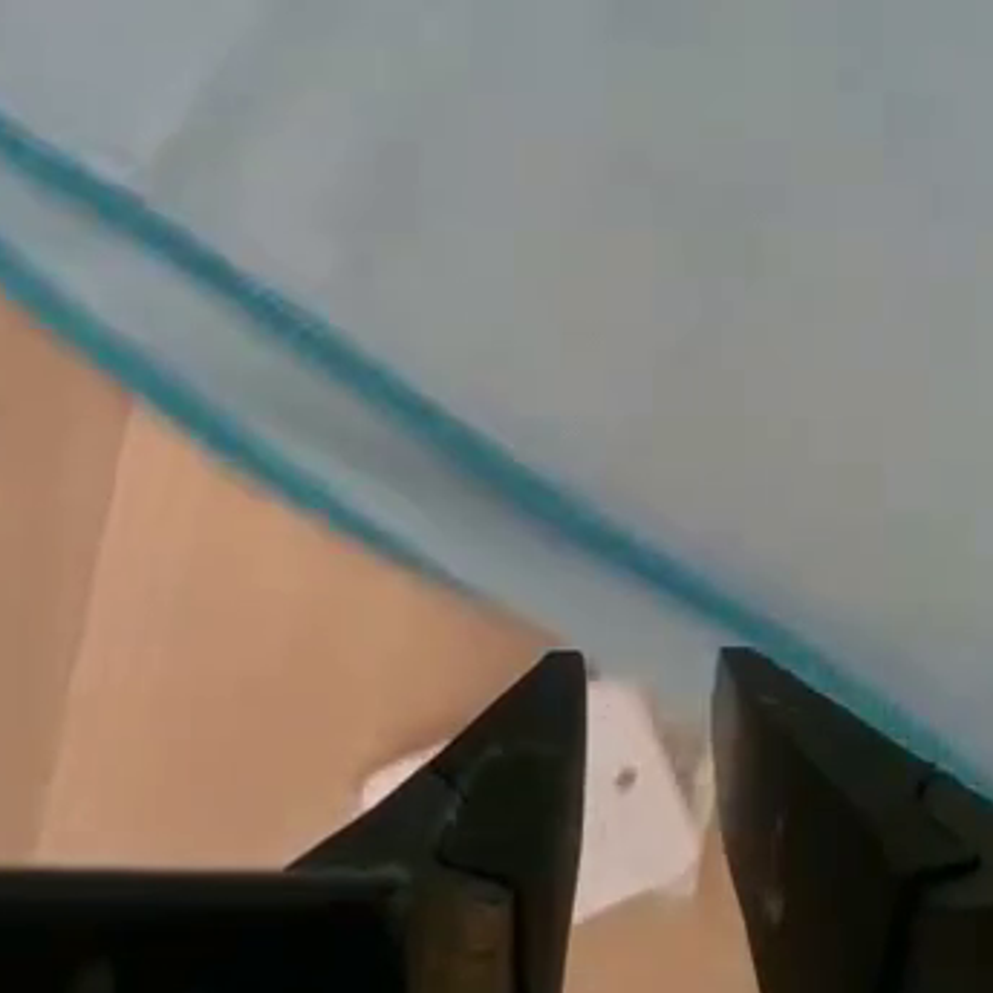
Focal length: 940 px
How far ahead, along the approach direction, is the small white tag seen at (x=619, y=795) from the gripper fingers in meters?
0.037 m
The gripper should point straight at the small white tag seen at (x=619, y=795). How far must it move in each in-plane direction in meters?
left by 0.002 m; down by 0.041 m
